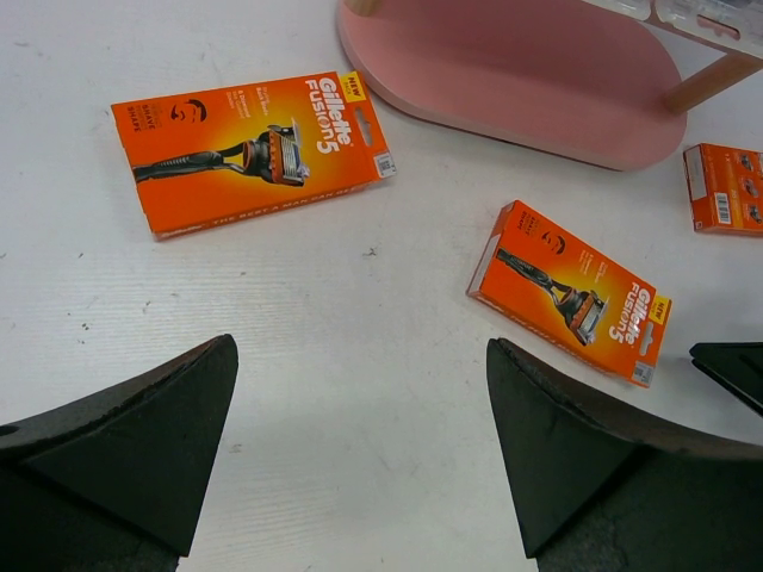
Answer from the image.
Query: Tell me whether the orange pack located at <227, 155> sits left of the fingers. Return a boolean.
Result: True
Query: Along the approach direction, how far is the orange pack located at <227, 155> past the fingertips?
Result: That'd be 22 cm.
